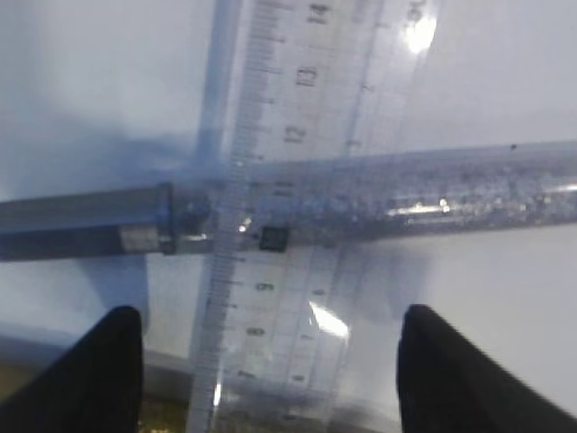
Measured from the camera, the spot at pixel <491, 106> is 11.3cm away.
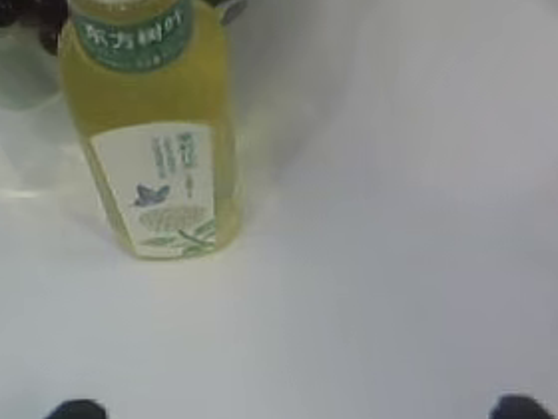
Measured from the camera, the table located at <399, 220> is 47.2cm away.
